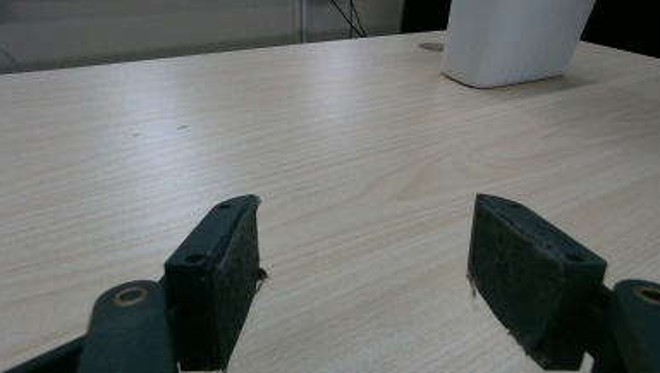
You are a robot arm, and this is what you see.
By my estimate, the white holder @ (518,33) is 34.7 cm from the camera.
The estimated depth of pixel (327,318) from the camera is 14.8 cm.
The distance between the lens and pixel (281,24) is 152.3 cm.
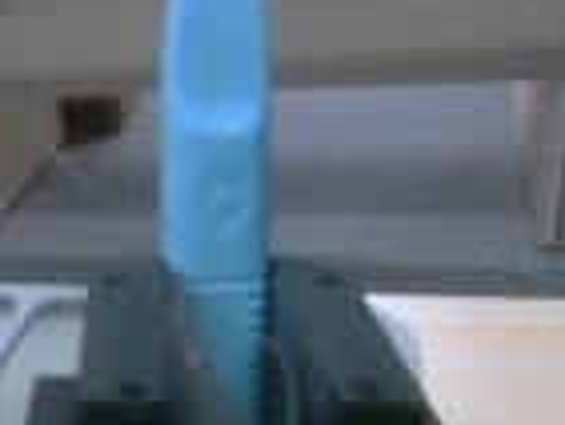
By my estimate, the toothbrush handle @ (214,94) is 9.5 cm from the camera.
The estimated depth of pixel (134,34) from the camera is 150.1 cm.
The distance between the lens and pixel (278,198) is 190.8 cm.
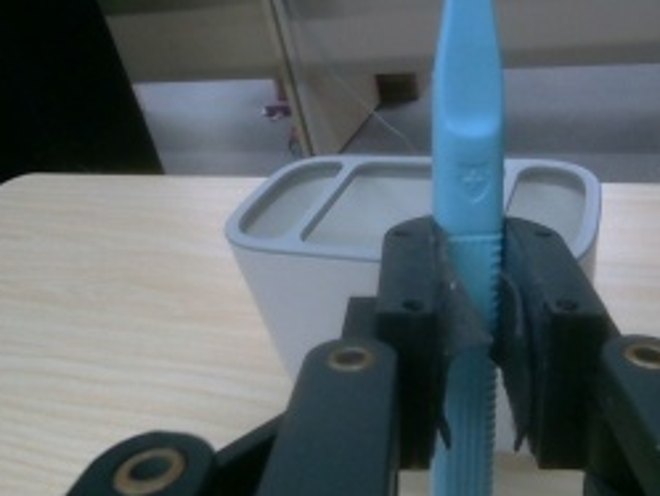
By my estimate, the holder @ (306,255) is 21.9 cm from the camera.
The estimated depth of the toothbrush handle @ (470,160) from the camera is 9.2 cm.
The distance between the lens and pixel (231,340) is 36.8 cm.
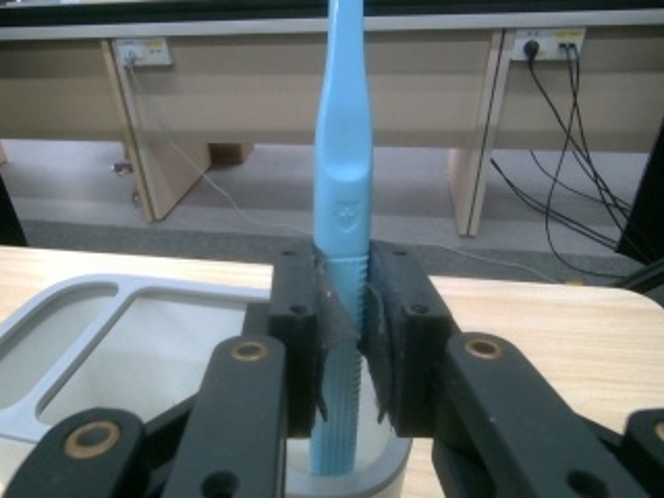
By my estimate, the blue toothbrush @ (343,187) is 9.4 cm from the camera.
The estimated depth of the grey holder @ (15,374) from the camera is 15.2 cm.
The distance between the lens and pixel (391,94) is 129.3 cm.
